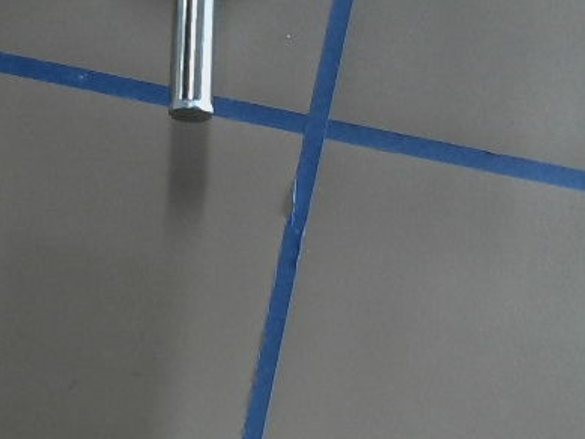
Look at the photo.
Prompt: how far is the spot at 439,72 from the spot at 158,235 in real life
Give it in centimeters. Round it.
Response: 16

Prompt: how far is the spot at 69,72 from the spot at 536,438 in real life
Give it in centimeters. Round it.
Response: 29

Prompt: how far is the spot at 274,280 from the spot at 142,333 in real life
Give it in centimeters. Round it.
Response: 7

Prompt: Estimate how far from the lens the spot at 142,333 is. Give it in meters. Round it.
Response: 0.34

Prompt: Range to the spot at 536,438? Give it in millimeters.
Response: 345

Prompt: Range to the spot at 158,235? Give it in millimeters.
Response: 342

